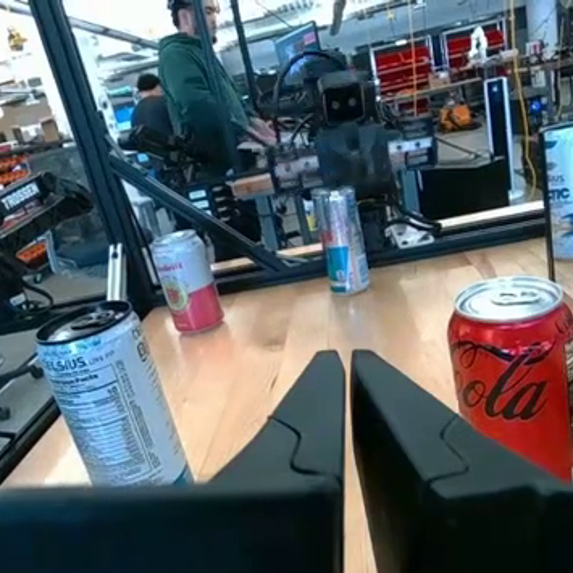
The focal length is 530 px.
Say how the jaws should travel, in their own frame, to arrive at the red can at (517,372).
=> right: 0.100 meters, then down: 0.071 meters, then forward: 0.130 meters
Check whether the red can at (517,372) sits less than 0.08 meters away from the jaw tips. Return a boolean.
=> false
